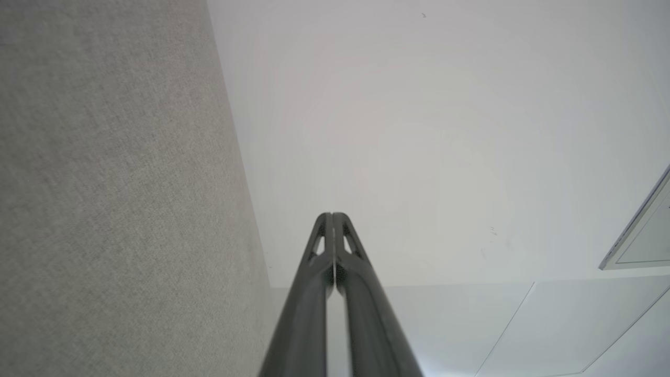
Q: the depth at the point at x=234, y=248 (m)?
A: Roughly 0.36 m from the viewpoint.
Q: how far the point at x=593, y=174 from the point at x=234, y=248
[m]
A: Approximately 0.77 m.
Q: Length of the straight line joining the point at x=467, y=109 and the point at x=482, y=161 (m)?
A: Somewhere around 0.13 m.
